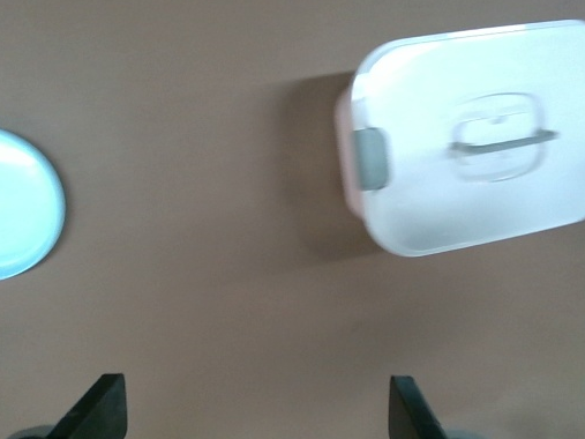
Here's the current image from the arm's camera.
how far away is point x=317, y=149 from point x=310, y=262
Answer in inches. I get 6.3 inches.
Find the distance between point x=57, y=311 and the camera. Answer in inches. I'd estimate 22.6 inches.
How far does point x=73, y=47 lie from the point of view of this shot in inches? The camera is 21.1 inches from point x=73, y=47.
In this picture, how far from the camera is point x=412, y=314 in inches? I'd say 27.1 inches.
